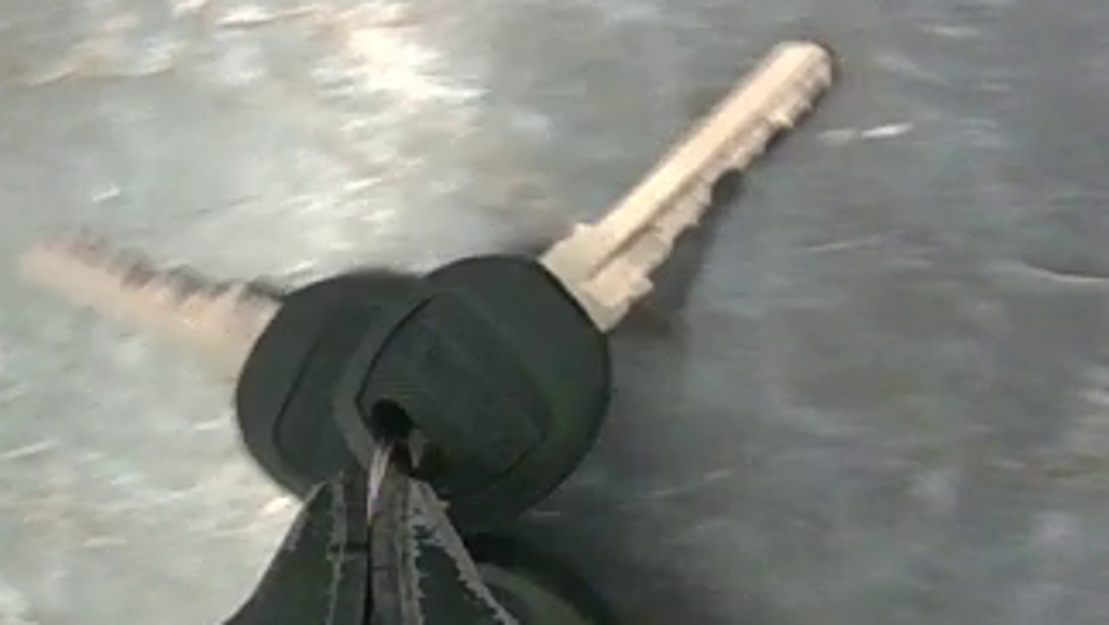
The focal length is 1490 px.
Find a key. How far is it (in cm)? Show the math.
Position in the image: (612, 255)
Edges: (575, 294), (820, 49)
Apparent size = sqrt((820 - 575)**2 + (294 - 49)**2) = 346 px
Actual size ~ 3.6 cm
Distance from the camera = focal length * actual size / apparent size = 1490 * 3.6 / 346 = 15.5 cm
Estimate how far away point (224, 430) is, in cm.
18.4
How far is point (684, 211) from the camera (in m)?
0.159
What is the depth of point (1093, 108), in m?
0.144
